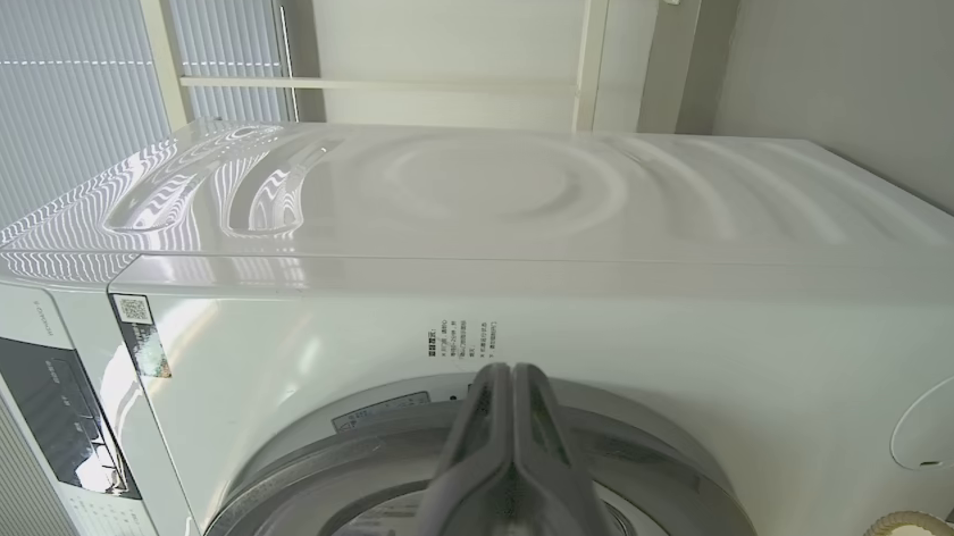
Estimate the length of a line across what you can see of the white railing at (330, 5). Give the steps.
True size ≈ 82.2 cm
Edge pixels: (141, 5), (608, 5)
Apparent size = 608 − 141 = 467 px
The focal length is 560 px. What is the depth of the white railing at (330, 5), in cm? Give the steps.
Depth = focal length × true size ÷ apparent size = 560 × 82.2 ÷ 467 = 98.6 cm
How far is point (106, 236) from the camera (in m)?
0.385
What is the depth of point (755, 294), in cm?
35.9
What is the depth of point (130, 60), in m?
1.129
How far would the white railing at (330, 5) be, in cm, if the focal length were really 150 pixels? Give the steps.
Depth = focal length × true size ÷ apparent size = 150 × 82.2 ÷ 467 = 26.4 cm
